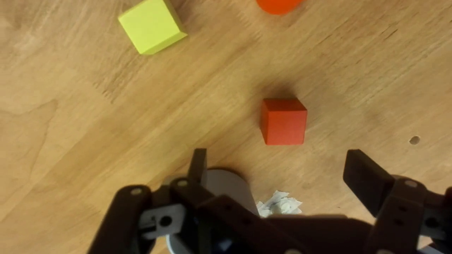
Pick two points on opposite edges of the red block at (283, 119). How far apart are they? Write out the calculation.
Real size ≈ 4.1 cm
Opposite edges: (283, 98), (283, 145)
Apparent size = 145 - 98 = 47 px
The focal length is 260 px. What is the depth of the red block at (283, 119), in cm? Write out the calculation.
Depth = focal length · real size / apparent size = 260 · 4.1 / 47 = 22.7 cm
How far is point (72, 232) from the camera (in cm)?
29.7
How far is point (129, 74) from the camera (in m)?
0.22
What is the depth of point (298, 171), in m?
0.27
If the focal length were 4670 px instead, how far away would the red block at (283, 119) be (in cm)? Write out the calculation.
Depth = focal length · real size / apparent size = 4670 · 4.1 / 47 = 407.4 cm
